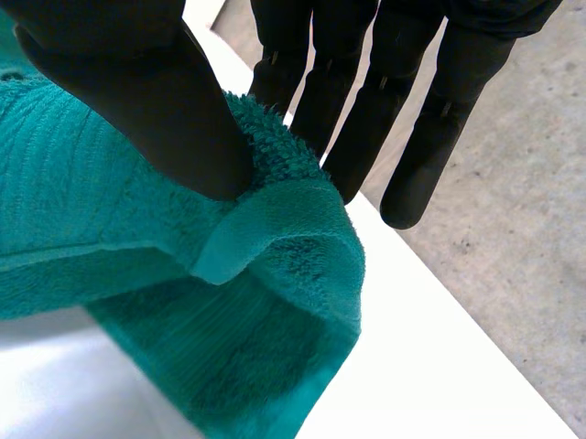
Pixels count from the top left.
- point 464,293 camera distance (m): 0.60
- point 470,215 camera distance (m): 0.59
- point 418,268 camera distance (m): 0.61
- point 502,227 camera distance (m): 0.57
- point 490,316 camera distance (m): 0.58
